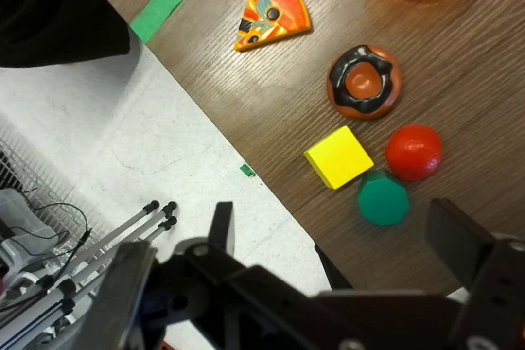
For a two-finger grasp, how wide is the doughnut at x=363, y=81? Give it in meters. I'd put it at 0.058 meters.
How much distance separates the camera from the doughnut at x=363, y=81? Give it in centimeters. Estimated at 28.3 centimeters.
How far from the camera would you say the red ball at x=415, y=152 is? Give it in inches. 10.8 inches, roughly.
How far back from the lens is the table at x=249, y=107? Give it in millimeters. The camera is 334 millimeters from the table at x=249, y=107.
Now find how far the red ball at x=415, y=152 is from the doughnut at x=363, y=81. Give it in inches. I'd say 2.7 inches.
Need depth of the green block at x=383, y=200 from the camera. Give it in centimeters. Close to 28.3 centimeters.
